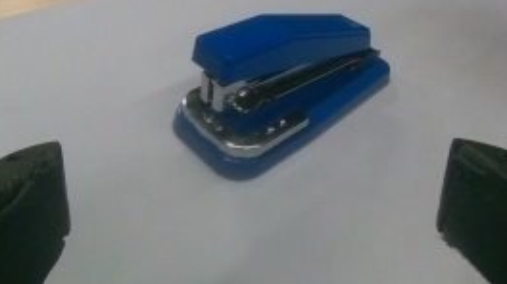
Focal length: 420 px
Q: What would the blue stapler measure tip to tip in inches? Reply in plain English.
A: close to 4.5 inches
Q: Quick one: depth of the blue stapler in inches? Reply in plain English.
A: 7.4 inches, roughly.
